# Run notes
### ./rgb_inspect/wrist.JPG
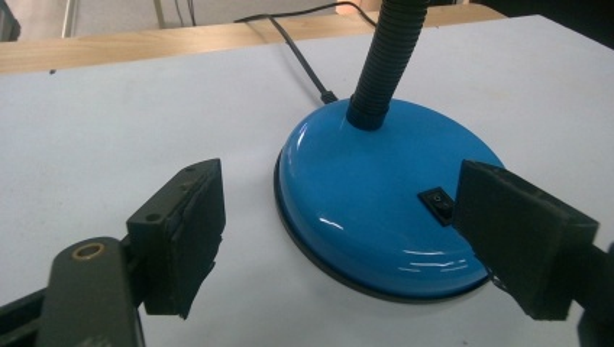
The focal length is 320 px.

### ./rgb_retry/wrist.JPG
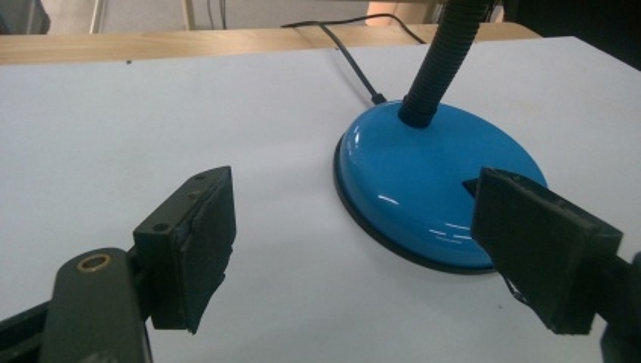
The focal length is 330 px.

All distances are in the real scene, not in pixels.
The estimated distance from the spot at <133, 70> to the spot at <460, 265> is 29.2 centimetres.
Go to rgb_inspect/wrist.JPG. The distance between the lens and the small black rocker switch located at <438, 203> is 16.0 centimetres.
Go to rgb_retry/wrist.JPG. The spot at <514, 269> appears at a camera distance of 8.3 centimetres.
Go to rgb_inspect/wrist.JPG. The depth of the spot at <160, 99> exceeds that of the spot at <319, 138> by 5.0 centimetres.
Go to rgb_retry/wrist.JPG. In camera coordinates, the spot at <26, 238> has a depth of 16.2 centimetres.
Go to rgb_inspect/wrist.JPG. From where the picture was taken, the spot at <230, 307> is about 14.1 centimetres away.
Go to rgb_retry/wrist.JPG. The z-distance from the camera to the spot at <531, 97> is 34.6 centimetres.
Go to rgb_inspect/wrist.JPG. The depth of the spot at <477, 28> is 40.5 centimetres.
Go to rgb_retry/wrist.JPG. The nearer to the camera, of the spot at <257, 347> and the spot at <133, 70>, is the spot at <257, 347>.
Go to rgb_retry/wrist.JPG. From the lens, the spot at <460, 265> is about 18.0 centimetres away.
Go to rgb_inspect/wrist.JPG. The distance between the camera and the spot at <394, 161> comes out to 18.0 centimetres.
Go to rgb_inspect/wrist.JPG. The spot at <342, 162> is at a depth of 17.6 centimetres.
